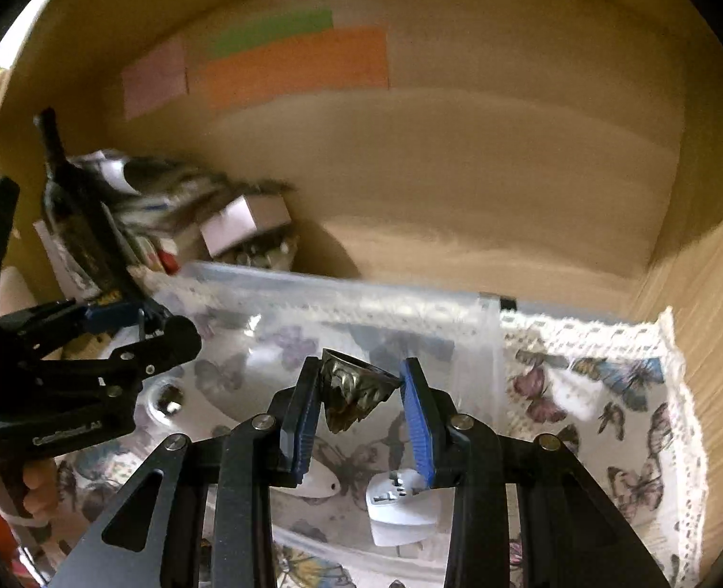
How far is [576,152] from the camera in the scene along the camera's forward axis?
192mm

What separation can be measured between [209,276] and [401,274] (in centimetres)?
20.5

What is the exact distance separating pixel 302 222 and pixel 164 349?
234 millimetres

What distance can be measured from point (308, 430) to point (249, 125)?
306 millimetres

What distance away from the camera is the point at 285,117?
25.1 centimetres

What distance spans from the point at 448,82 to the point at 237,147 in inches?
9.12

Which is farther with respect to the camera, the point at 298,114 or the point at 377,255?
the point at 377,255

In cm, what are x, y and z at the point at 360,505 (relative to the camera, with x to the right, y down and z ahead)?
(0.0, 12.8, 14.6)

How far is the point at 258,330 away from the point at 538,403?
0.830 ft

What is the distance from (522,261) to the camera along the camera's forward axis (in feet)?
0.92

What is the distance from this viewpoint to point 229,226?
0.26 m

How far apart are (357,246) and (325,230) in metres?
0.04

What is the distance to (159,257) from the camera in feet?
0.87

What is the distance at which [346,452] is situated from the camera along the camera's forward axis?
176mm

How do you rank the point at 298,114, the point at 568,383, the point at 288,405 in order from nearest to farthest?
1. the point at 288,405
2. the point at 568,383
3. the point at 298,114

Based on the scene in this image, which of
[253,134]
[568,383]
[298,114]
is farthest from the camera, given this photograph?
[253,134]

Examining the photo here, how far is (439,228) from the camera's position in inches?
11.28

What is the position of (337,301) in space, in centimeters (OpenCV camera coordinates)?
(-2.3, 0.7, 27.8)

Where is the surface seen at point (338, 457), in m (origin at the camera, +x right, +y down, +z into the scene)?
(-0.015, 0.108, 0.172)

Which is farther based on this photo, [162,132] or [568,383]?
[162,132]

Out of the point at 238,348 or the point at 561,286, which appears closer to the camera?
the point at 238,348

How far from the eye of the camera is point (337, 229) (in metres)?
0.32

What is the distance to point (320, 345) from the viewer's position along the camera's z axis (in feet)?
0.82
